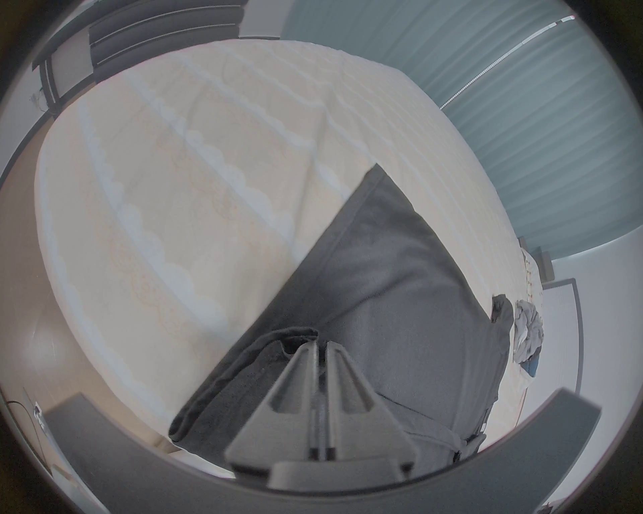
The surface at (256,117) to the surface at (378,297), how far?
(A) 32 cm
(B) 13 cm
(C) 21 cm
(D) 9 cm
(C) 21 cm
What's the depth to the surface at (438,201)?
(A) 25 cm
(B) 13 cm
(A) 25 cm
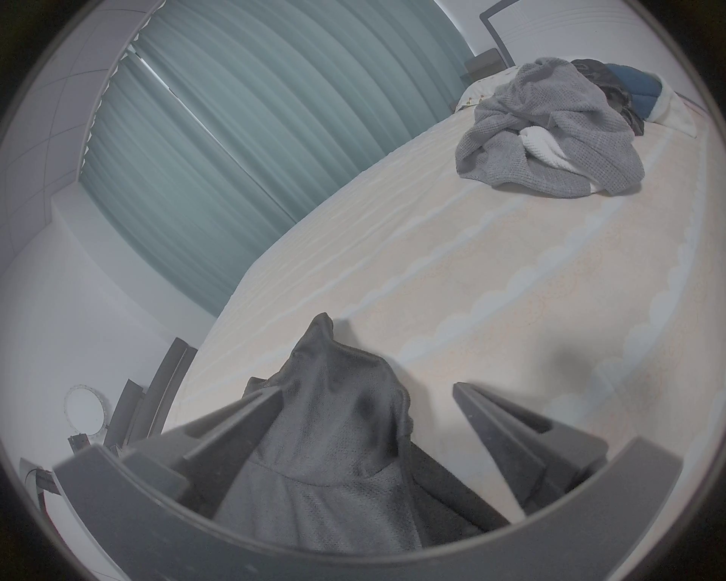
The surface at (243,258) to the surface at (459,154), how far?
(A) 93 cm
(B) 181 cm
(B) 181 cm
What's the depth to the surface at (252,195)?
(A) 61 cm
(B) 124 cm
(B) 124 cm
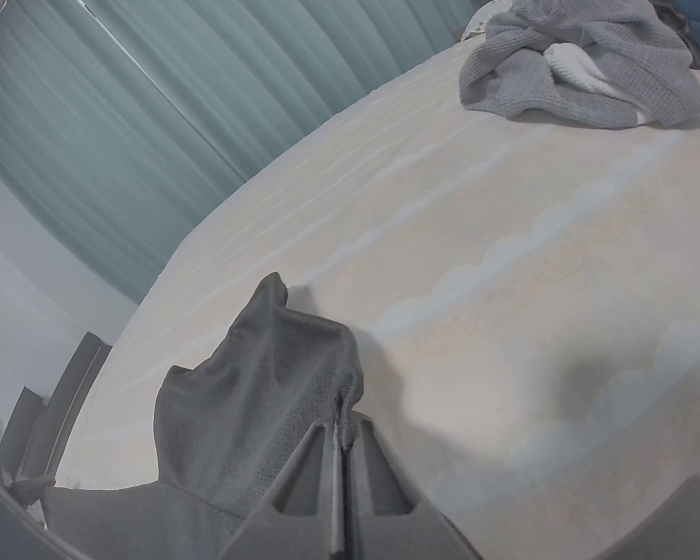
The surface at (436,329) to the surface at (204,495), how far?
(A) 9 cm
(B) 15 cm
(B) 15 cm
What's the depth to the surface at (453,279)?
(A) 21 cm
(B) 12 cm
(B) 12 cm
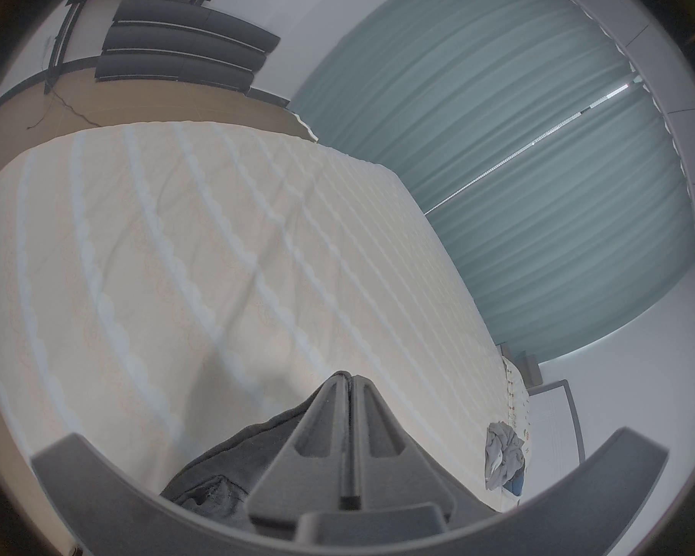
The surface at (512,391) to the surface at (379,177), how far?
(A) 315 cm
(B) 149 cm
(B) 149 cm
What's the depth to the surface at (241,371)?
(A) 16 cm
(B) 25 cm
(A) 16 cm
